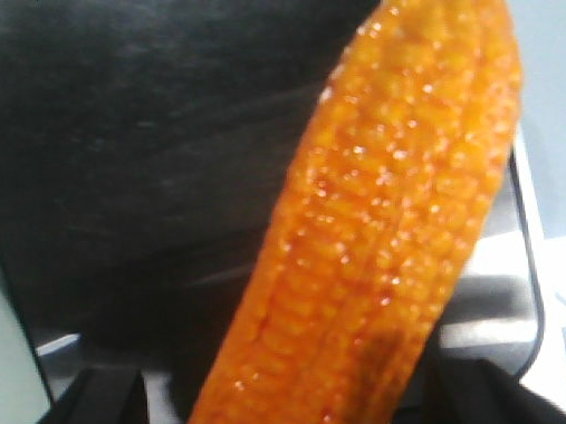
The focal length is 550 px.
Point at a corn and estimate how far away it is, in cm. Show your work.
Location: (394, 175)
Endpoints: (265, 238), (441, 310)
Span in the image = sqrt((441 - 265)**2 + (310 - 238)**2) = 190 px
Actual span ~ 3.6 cm
Distance = focal length * actual span / span in the image = 550 * 3.6 / 190 = 10.4 cm
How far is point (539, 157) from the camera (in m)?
0.162
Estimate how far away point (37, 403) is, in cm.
19.7
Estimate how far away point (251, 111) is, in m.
0.134
